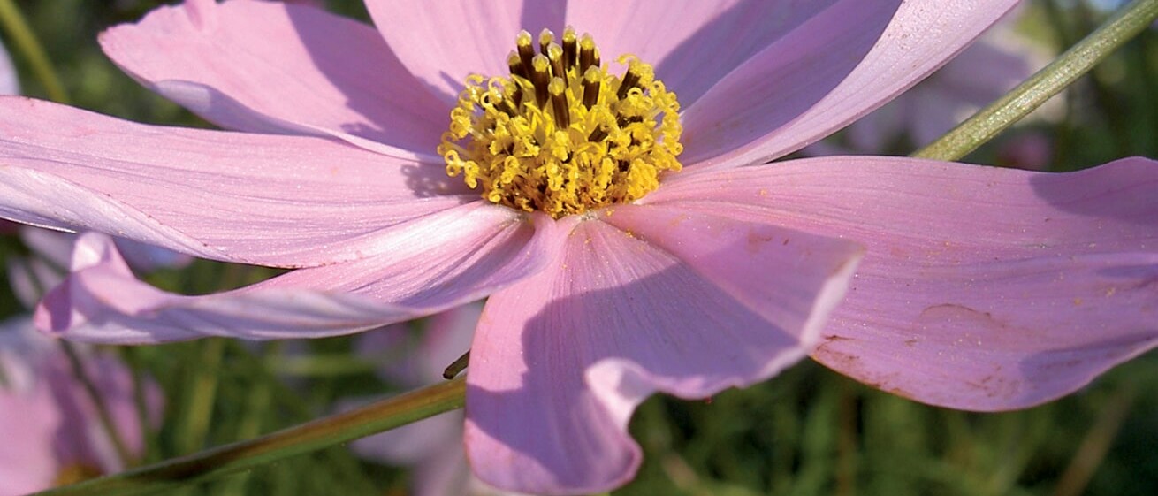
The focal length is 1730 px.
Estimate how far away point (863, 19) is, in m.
0.10
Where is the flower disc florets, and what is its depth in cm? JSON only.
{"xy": [563, 130], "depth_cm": 10.3}
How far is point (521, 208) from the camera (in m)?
0.10
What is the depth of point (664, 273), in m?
0.09
